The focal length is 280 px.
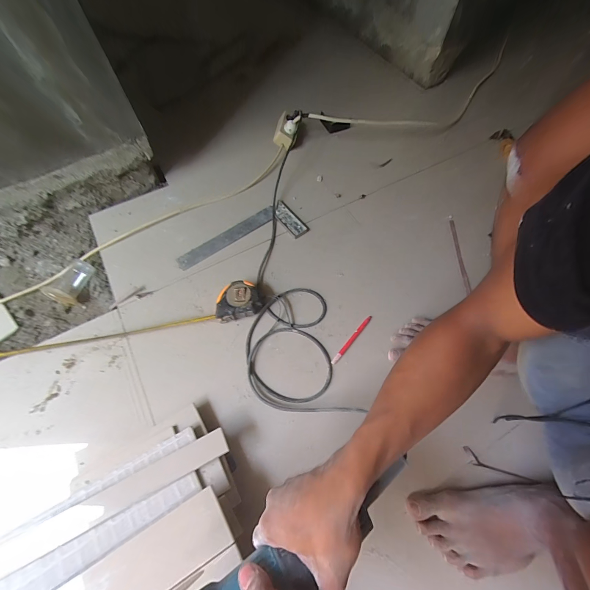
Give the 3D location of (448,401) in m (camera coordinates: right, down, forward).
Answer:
(0.170, 0.118, 0.313)

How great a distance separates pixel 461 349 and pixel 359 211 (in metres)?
0.52

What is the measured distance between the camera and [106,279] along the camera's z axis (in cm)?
65.4

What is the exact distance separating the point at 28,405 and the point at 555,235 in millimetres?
809

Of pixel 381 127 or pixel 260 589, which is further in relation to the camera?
pixel 381 127

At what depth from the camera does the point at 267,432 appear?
1.701 ft

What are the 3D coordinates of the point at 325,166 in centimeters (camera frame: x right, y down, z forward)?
(10.1, -42.4, 93.0)

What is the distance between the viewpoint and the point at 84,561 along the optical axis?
39.4cm

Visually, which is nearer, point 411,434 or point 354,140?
point 411,434

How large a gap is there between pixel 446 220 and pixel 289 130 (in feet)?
1.60

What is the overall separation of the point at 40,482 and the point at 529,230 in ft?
2.43

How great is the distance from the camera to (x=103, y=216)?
715mm

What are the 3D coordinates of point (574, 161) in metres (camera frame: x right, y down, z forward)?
(0.250, -0.120, 0.253)

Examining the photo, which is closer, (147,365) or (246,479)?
(246,479)

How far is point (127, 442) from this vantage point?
485 mm

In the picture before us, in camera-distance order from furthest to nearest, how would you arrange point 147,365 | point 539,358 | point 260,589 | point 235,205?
point 235,205 > point 147,365 > point 539,358 > point 260,589

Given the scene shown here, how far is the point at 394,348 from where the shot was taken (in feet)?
1.86

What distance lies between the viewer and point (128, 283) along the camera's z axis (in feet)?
2.11

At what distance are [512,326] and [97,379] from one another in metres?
0.67

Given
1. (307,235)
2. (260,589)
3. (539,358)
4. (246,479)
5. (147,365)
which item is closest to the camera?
(260,589)

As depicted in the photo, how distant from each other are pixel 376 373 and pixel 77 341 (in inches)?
24.17

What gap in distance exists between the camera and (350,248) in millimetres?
705

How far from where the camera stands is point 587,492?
27.6 centimetres
